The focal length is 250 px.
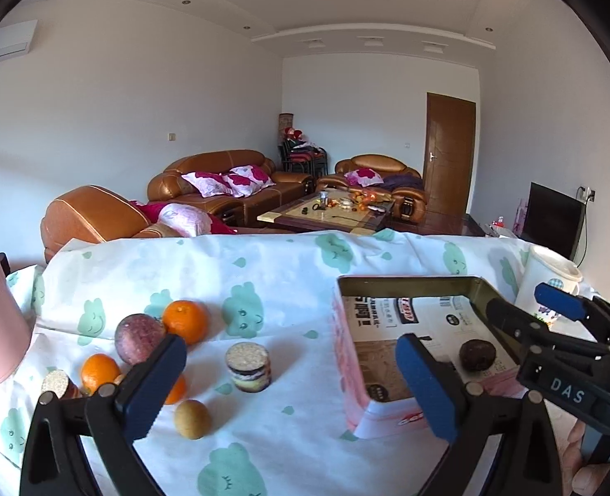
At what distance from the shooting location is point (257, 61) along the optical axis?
3.33 meters

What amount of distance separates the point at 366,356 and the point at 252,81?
430.9 cm

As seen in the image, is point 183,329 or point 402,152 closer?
point 183,329

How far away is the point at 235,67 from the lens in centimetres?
293.2

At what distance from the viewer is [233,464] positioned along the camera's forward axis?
0.11 metres

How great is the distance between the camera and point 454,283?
0.891ft

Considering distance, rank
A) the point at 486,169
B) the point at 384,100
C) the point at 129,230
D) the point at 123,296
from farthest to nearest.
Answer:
1. the point at 384,100
2. the point at 486,169
3. the point at 129,230
4. the point at 123,296

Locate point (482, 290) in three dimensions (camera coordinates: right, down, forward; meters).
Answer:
(0.228, 0.049, 0.261)

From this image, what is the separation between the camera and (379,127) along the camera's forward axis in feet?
12.69

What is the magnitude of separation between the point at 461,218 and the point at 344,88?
10.158 feet

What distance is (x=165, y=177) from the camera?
217.8 cm

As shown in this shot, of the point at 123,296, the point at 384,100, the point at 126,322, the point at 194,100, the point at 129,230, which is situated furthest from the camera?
the point at 384,100

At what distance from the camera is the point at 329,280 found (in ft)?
0.92

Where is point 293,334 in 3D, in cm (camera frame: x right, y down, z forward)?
(-1.1, 8.6, 24.1)

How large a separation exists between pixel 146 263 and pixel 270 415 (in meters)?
0.22

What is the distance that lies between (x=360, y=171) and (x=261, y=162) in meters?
1.46

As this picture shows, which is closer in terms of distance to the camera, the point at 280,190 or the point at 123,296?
the point at 123,296

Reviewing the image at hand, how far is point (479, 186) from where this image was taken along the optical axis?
337.1 centimetres

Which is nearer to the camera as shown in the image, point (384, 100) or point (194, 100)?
point (194, 100)

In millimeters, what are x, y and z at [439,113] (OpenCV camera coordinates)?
(2308, -2319, 3421)

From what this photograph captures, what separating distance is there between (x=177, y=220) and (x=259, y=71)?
3.65 metres

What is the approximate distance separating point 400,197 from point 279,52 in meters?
3.41

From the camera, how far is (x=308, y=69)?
3.86 metres
